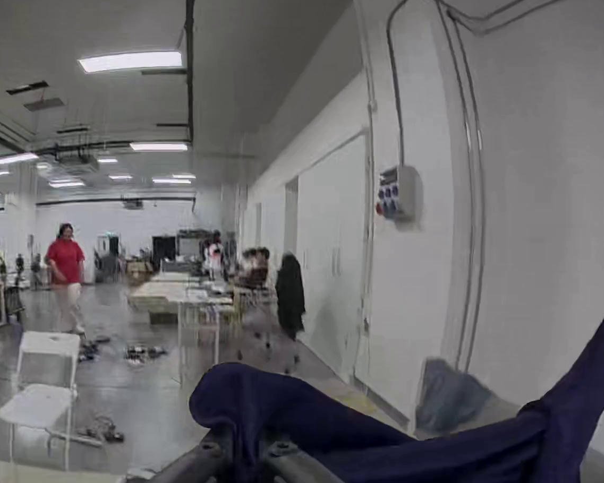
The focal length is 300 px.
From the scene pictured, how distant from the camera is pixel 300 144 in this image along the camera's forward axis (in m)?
4.49

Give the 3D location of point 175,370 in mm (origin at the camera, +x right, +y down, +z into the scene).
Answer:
(-1256, 1274, 2642)

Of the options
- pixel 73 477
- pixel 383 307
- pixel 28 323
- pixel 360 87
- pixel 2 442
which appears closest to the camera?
pixel 73 477

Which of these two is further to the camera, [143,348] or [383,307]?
[143,348]

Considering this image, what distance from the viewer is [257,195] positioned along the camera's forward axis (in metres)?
6.09

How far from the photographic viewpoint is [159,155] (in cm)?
543.6

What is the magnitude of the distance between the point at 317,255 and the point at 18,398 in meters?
3.34

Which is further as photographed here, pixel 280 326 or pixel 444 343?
pixel 280 326

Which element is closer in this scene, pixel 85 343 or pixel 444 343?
pixel 444 343

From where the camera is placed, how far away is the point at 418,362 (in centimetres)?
189.3

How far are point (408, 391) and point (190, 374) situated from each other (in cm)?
199.0

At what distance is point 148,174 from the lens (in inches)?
211.54

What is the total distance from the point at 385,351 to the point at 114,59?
4.04 metres

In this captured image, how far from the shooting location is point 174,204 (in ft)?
18.19

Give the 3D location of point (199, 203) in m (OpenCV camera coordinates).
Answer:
(-1.972, -0.806, 5.717)

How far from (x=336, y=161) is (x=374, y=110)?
0.85 meters

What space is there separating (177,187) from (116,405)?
4.56m

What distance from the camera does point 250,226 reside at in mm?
6054

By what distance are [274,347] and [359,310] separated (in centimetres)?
121.2

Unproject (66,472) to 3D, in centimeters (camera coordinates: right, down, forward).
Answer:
(-75.2, 72.5, 55.8)

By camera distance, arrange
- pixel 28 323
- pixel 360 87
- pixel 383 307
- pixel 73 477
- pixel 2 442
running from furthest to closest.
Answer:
pixel 28 323, pixel 360 87, pixel 383 307, pixel 2 442, pixel 73 477

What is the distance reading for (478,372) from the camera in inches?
68.63

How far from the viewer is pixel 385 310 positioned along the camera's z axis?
2.34 metres
